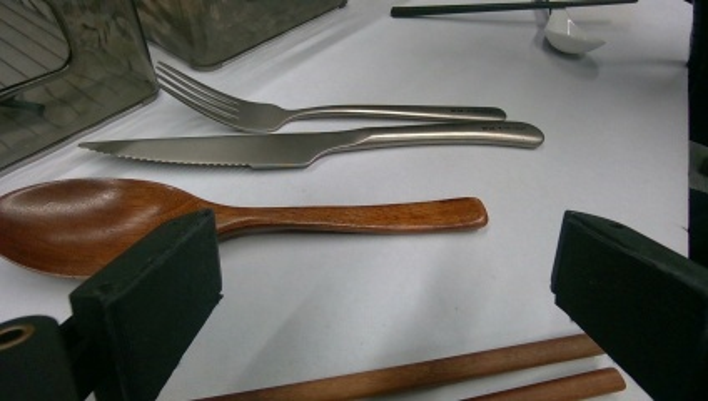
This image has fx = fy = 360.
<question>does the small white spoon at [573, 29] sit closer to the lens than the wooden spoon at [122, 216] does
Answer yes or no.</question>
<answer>No</answer>
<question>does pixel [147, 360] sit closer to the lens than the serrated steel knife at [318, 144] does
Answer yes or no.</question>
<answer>Yes</answer>
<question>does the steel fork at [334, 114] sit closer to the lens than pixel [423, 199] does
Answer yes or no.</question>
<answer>No</answer>
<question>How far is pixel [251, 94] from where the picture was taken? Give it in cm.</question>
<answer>The z-distance from the camera to pixel [251, 94] is 20.1 cm.</answer>
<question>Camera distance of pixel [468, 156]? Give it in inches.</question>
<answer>Measured from the camera, pixel [468, 156] is 7.6 in away.</answer>
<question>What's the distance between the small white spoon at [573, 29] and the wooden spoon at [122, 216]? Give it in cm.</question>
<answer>As the crow flies, the small white spoon at [573, 29] to the wooden spoon at [122, 216] is 34.7 cm.</answer>
